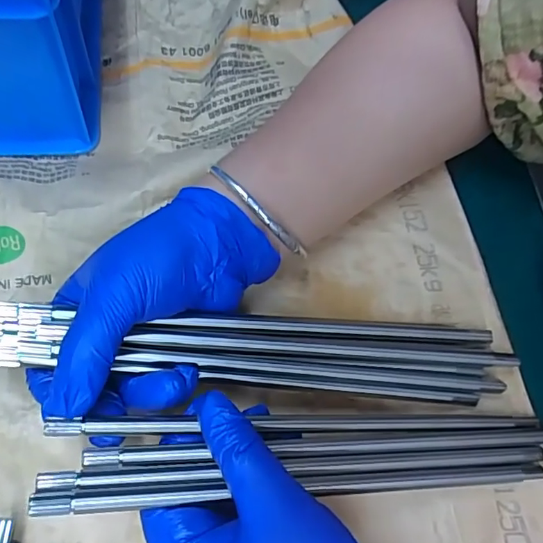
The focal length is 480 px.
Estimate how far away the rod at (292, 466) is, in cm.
20.3
